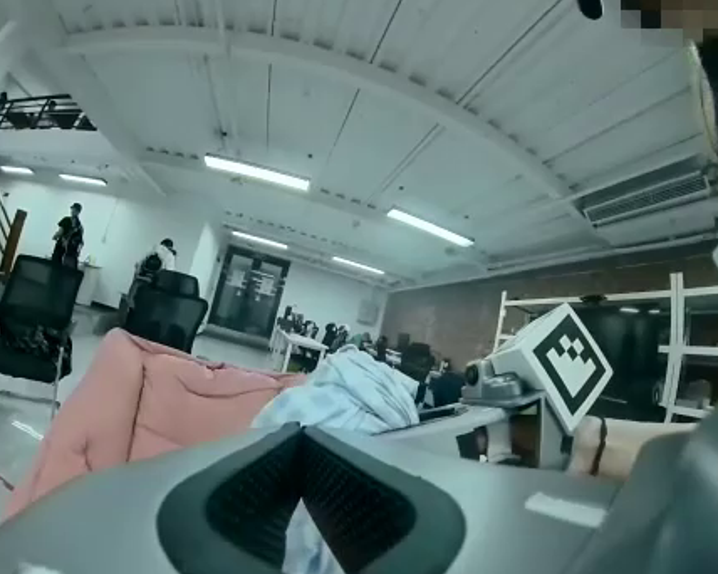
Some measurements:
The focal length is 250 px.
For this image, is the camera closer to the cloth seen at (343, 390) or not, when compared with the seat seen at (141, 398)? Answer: yes
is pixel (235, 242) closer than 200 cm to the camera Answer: no
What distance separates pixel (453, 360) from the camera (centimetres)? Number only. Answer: 448.9
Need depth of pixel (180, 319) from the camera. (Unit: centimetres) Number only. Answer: 149.1
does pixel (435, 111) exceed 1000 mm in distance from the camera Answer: yes
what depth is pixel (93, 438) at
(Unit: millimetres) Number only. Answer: 283
